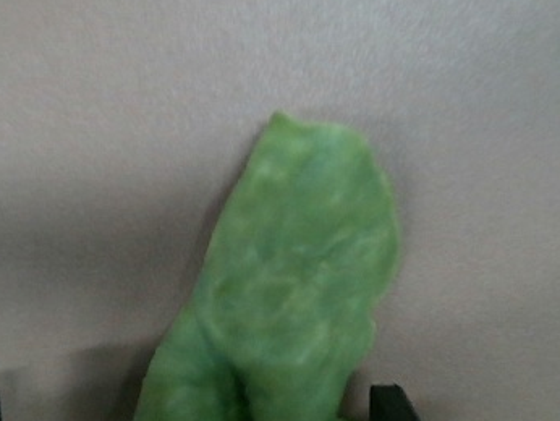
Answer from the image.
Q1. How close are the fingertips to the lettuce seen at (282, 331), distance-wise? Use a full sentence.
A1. The gap from the gripper tips to the lettuce seen at (282, 331) is around 3.7cm.

